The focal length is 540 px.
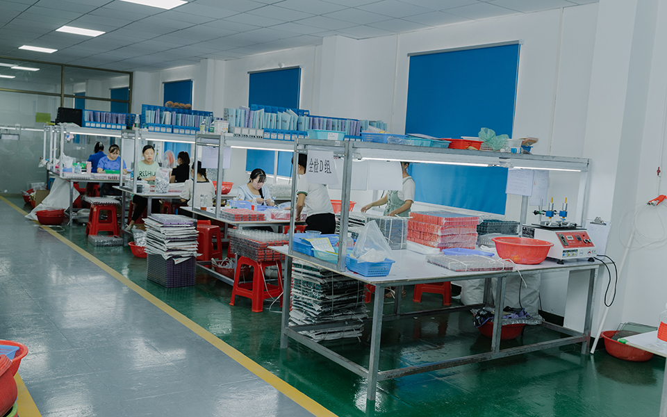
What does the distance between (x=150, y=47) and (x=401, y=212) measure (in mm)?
7165

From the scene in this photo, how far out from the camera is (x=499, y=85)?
21.3ft

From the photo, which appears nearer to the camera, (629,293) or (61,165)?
(629,293)

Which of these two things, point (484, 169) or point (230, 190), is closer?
point (484, 169)

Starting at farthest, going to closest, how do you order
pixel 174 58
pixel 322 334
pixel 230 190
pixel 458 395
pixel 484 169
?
1. pixel 174 58
2. pixel 230 190
3. pixel 484 169
4. pixel 322 334
5. pixel 458 395

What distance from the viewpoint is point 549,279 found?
580cm

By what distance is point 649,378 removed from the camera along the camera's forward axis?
14.2 feet

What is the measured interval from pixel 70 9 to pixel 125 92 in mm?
7592

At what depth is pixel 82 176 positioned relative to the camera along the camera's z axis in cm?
896

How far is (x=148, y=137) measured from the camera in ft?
25.8

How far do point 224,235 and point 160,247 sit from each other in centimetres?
206

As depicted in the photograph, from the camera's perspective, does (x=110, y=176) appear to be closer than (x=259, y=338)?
No

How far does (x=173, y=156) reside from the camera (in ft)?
40.4

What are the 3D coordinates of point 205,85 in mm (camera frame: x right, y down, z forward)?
(-2824, -2702, 11875)

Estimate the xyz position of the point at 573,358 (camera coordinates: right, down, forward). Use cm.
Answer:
(210, 132, 472)

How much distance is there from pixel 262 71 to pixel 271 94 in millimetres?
561

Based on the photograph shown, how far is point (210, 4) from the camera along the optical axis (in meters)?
6.96

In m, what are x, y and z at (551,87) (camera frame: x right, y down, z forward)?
(2.41, -1.33, 5.95)

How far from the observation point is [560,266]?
172 inches

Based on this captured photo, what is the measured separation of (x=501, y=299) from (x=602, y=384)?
99 cm

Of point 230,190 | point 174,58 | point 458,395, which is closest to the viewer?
point 458,395

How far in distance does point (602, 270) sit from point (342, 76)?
16.4 ft

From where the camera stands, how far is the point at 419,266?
3.96 metres
